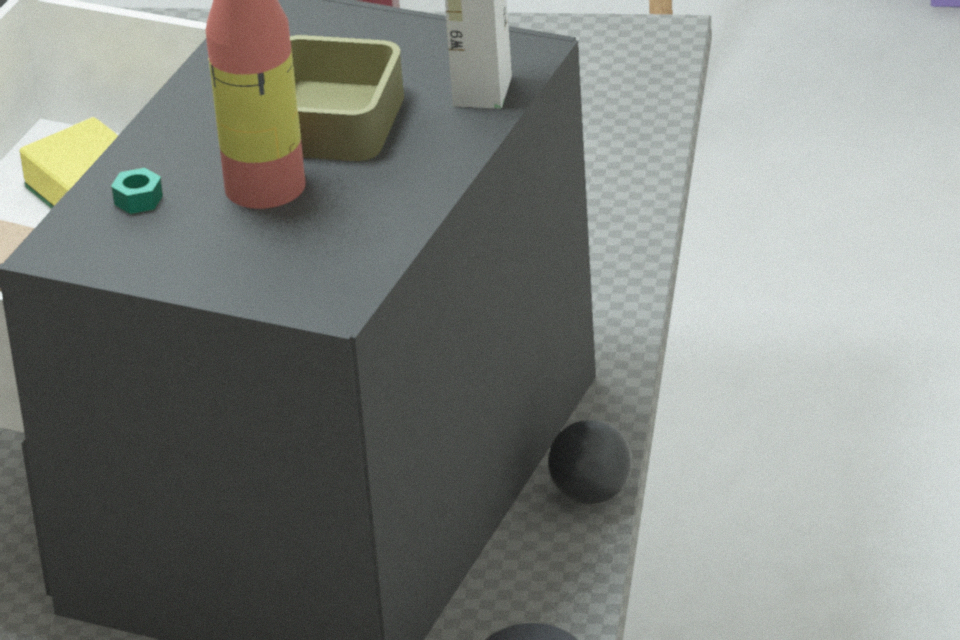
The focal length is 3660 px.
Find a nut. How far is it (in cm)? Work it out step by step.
Location: (137, 191)
Edge pixels: (113, 195), (161, 187)
Apparent span = √((161 - 113)² + (195 - 187)²) = 49 px
True span ≈ 3.6 cm
Depth = focal length × true span / apparent span = 3660 × 3.6 / 49 = 268.9 cm
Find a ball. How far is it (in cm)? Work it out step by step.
Location: (590, 461)
Edge pixels: (548, 462), (631, 462)
Apparent span = 631 - 548 = 83 px
True span ≈ 6.5 cm
Depth = focal length × true span / apparent span = 3660 × 6.5 / 83 = 286.6 cm
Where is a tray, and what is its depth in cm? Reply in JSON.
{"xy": [345, 95], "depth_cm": 280.0}
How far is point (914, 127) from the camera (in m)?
4.438
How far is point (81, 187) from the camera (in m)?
2.722
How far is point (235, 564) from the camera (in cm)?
271.6
